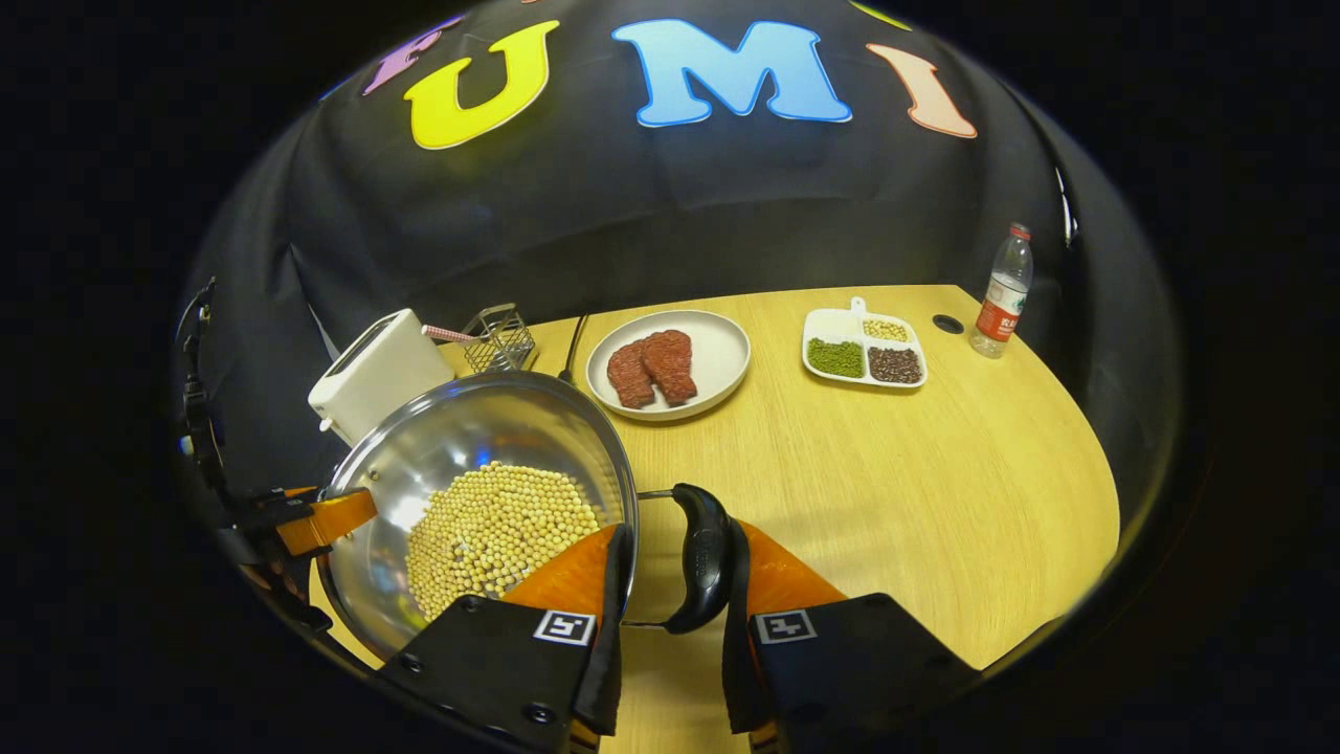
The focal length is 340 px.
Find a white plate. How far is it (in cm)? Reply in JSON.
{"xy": [718, 338], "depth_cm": 44.8}
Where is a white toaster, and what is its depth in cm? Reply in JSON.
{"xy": [388, 368], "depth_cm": 32.2}
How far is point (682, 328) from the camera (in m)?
0.476
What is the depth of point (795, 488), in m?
0.273
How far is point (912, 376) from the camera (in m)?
0.320
